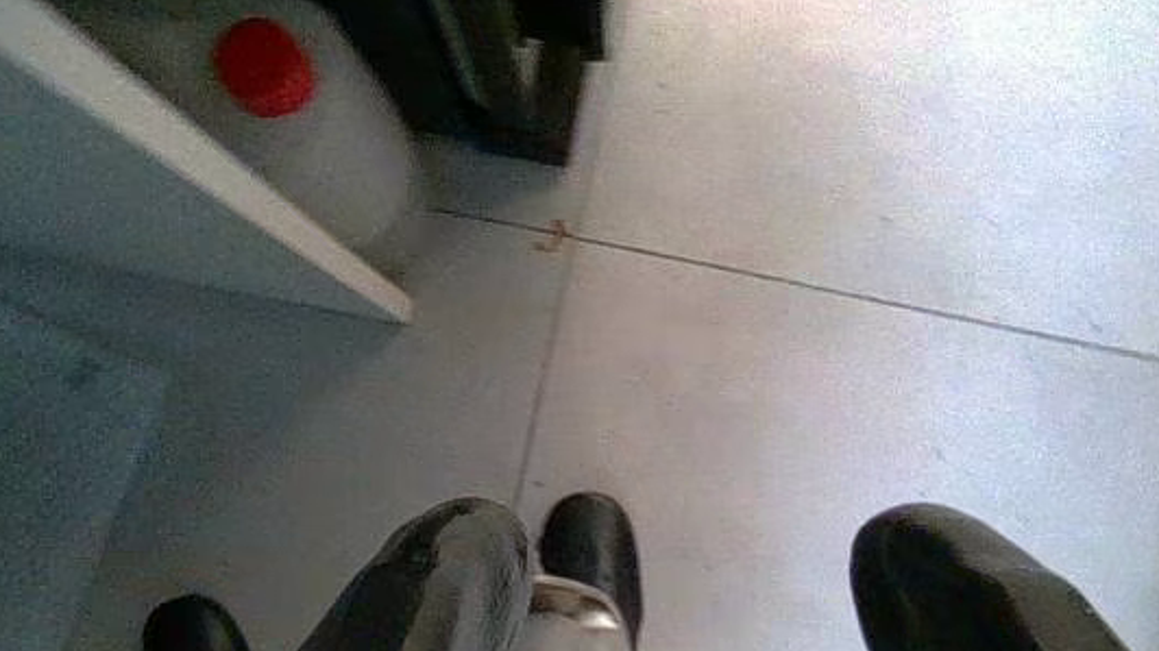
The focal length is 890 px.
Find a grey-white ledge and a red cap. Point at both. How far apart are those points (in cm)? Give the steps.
Grey-white ledge: pixel (116, 157), depth ≈ 31.8 cm
Red cap: pixel (275, 107), depth ≈ 42.6 cm
Offset in the image plane ≈ 6.2 cm
Depth offset = 42.6 − 31.8 = 10.8 cm
Distance = √(offset in the image plane² + depth offset²) = √(6.2² + 10.8²) = 12.5 cm
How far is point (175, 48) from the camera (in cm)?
42.9
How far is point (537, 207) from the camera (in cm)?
63.8
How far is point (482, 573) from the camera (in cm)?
8.4
